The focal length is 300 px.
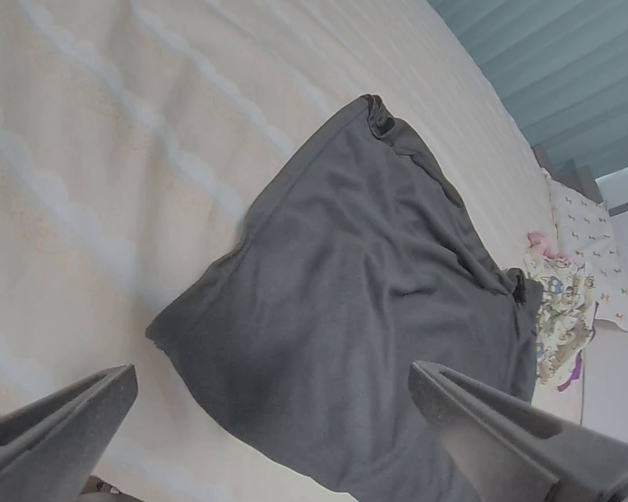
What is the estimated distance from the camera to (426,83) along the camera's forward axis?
19.08 inches

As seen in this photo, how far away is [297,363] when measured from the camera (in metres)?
0.183

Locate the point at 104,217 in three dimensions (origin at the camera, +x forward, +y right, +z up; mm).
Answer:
(129, -107, 16)

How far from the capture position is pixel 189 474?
13.1 centimetres

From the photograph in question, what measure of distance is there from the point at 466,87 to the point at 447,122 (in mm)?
348

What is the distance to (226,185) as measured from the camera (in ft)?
0.596

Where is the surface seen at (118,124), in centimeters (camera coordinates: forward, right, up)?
(14.0, -11.3, 7.3)

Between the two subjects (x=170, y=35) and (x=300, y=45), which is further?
(x=300, y=45)

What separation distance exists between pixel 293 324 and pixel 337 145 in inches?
6.32

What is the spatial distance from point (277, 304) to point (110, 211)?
4.34 inches

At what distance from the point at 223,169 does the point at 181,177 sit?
3.0cm

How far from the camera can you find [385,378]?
0.765 ft

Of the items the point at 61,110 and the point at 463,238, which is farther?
the point at 463,238

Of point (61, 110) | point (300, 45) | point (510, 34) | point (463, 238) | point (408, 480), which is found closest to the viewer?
point (61, 110)

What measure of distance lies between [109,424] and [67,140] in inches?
5.64

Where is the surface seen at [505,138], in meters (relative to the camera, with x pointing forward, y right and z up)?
(0.848, 0.630, 0.347)

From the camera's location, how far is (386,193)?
0.286 metres

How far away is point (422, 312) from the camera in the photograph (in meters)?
0.286

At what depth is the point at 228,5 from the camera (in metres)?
0.222

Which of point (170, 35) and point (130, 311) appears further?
point (170, 35)

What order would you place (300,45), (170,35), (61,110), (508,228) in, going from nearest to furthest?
(61,110), (170,35), (300,45), (508,228)

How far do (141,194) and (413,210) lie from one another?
0.264 m

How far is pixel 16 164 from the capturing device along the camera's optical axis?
0.332ft
